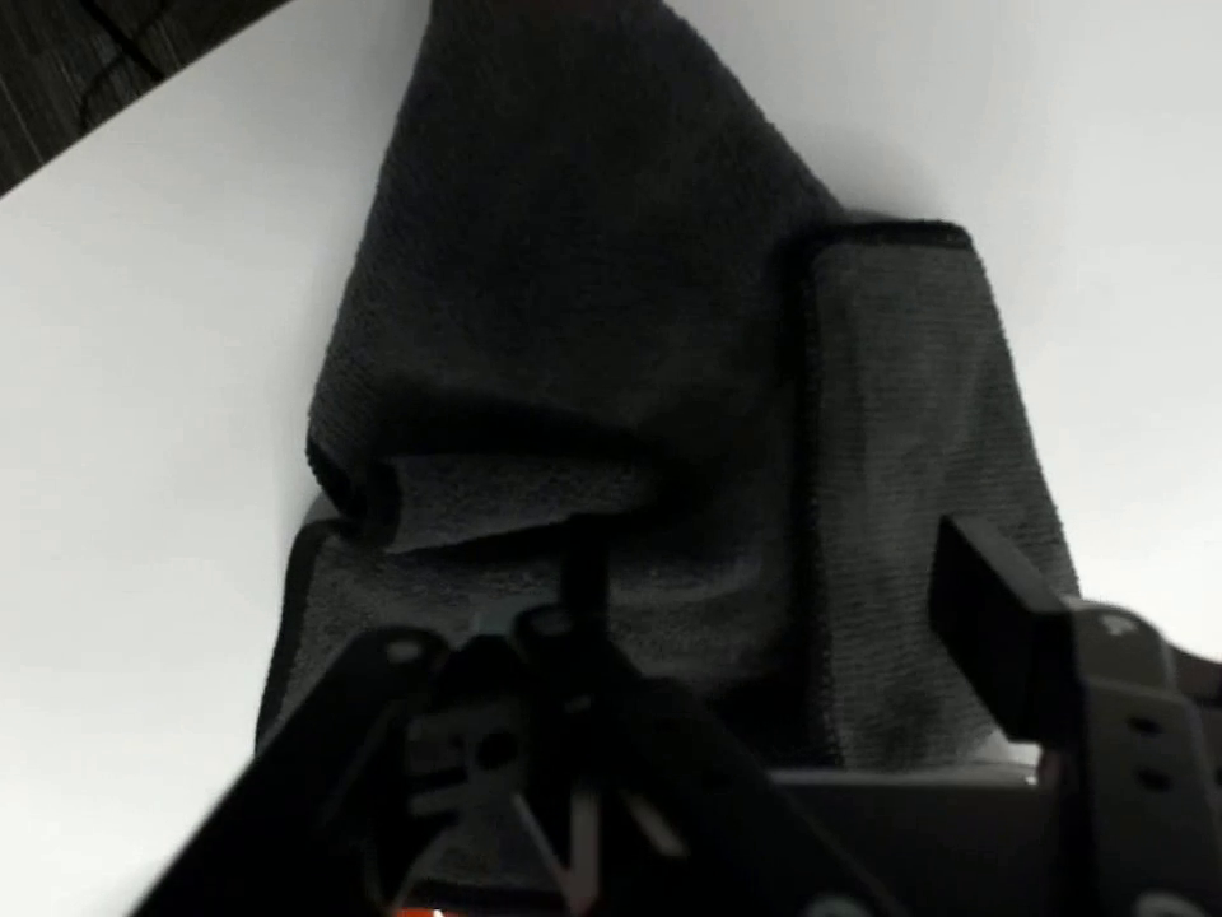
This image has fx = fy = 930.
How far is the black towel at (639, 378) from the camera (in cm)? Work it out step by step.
Physical span ≈ 15.9 cm
Endpoints: (324, 361), (1018, 399)
Span in the image = √((1018 - 324)² + (399 - 361)²) = 695 px
Depth = focal length · physical span / span in the image = 930 · 15.9 / 695 = 21.3 cm
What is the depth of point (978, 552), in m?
0.148
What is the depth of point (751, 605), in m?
0.215
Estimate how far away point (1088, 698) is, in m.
0.099
